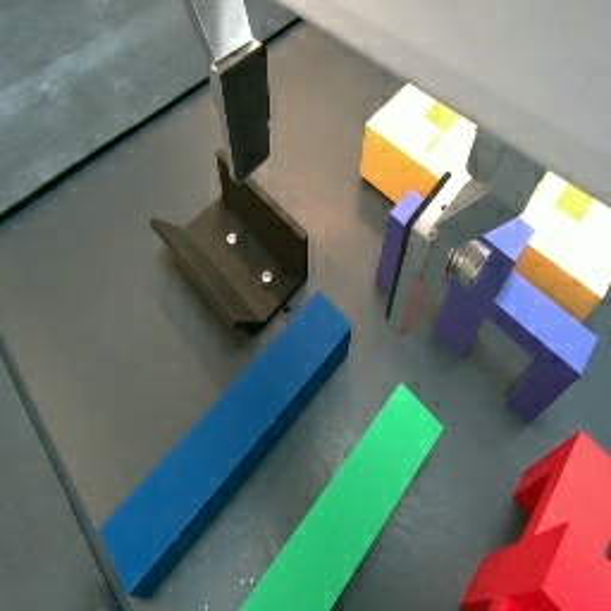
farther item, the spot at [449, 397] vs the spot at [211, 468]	spot at [449, 397]
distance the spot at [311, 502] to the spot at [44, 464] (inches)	7.8
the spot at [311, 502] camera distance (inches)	10.7
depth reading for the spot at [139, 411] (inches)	11.9
